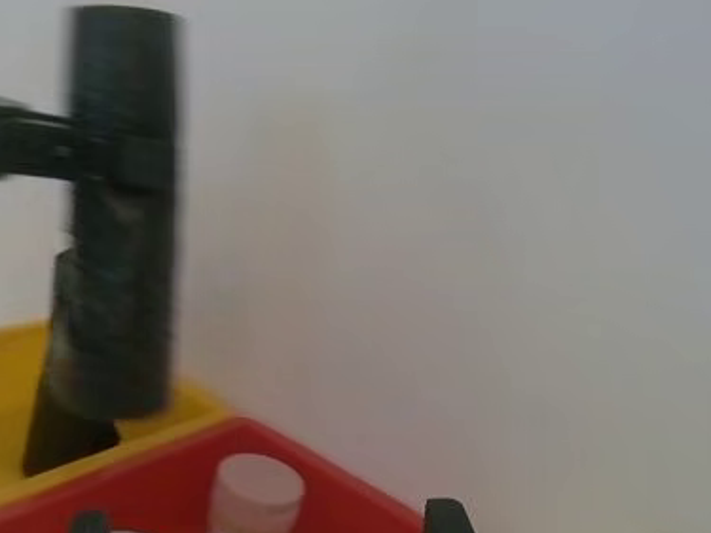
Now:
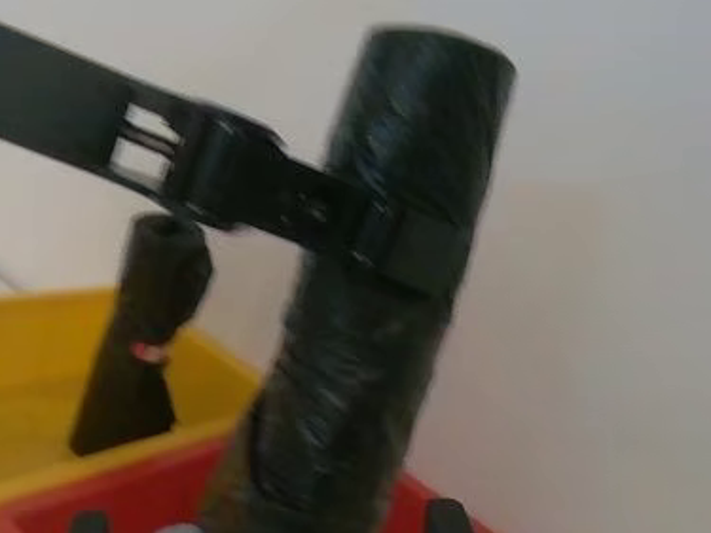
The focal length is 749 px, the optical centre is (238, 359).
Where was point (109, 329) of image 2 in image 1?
[44, 360]
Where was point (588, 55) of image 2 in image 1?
[446, 75]
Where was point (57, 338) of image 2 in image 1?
[4, 372]
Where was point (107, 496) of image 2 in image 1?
[45, 513]
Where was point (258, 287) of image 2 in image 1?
[186, 307]
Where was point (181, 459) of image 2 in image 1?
[115, 474]
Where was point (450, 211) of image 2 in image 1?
moved
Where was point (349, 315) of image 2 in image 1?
moved
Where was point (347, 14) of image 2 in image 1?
[238, 51]
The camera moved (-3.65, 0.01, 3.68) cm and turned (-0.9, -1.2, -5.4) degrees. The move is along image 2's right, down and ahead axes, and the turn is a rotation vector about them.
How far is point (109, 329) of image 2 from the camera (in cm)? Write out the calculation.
Same point in image 1: (44, 360)
Lens distortion: small
With the camera's turn undone = (44, 360) rotated by (0.9, 1.2, 5.4) degrees = (62, 331)
Shift in x = 62 - 109 = -47 px
Pixels from centre = 62 - 238 = -176 px
Depth = (focal length * move right - pixels from centre * move ahead) / shift = (749 * (-3.65) - (-176) * 3.68) / (-47) = (-2733.85 - (-647.68)) / (-47) = -2086.17 / (-47) = 44.4 cm
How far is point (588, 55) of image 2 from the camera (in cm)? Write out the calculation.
Same point in image 1: (446, 75)
Lens distortion: small
With the camera's turn undone = (446, 75) rotated by (0.9, 1.2, 5.4) degrees = (491, 81)
Shift in x = 491 - 588 = -97 px
Pixels from centre = 491 - 238 = 253 px
Depth = (focal length * move right - pixels from centre * move ahead) / shift = (749 * (-3.65) - 253 * 3.68) / (-97) = (-2733.85 - 931.04) / (-97) = -3664.89 / (-97) = 37.8 cm
